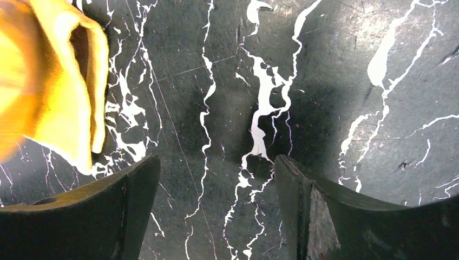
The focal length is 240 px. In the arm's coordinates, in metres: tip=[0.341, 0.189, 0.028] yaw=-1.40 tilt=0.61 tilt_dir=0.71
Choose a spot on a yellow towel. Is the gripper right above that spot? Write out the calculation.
Yellow towel: pixel (53, 55)
Spot straight below the gripper: (224, 150)
Offset right in the picture ≈ -0.115 m
Offset up in the picture ≈ 0.060 m
Picture right, in the arm's axes = (cos(yaw), sin(yaw)) = (cos(-1.40), sin(-1.40)) = (0.170, -0.985)
Picture up, in the arm's axes = (-sin(yaw), cos(yaw)) = (0.985, 0.170)
Move = offset right × picture right + offset up × picture up = -0.115 × (0.170, -0.985) + 0.060 × (0.985, 0.170) = (0.040, 0.123) m
New position = tip + move = (0.341, 0.189) + (0.040, 0.123) = (0.381, 0.312) m
Length of the move = √(0.040² + 0.123²) = 0.129 m
Lined up (within 0.02 m)? 0.129 ≥ 0.02, so no
